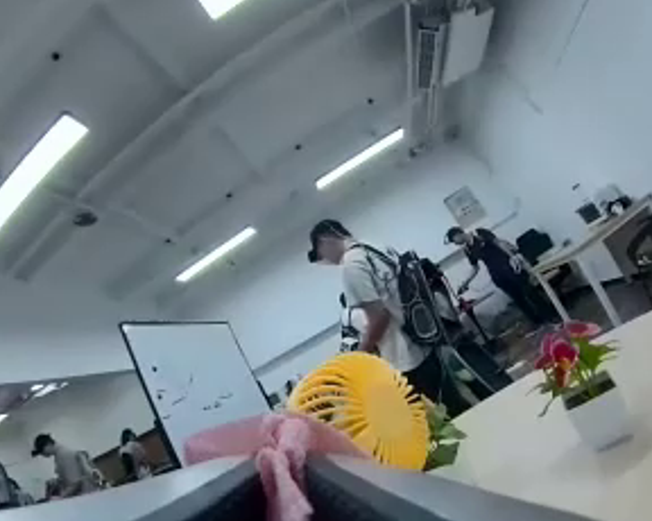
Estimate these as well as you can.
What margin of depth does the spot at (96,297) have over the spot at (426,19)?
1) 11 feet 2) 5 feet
2) 5 feet
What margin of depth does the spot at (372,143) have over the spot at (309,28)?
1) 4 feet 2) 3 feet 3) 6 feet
1) 4 feet
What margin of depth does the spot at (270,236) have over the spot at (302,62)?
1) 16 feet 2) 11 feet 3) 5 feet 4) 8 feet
4) 8 feet
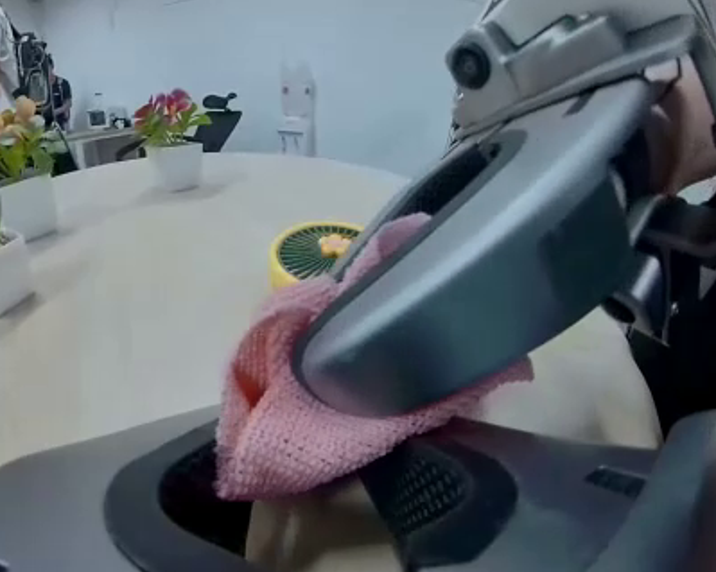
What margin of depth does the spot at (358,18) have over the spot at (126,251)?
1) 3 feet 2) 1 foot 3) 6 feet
3) 6 feet
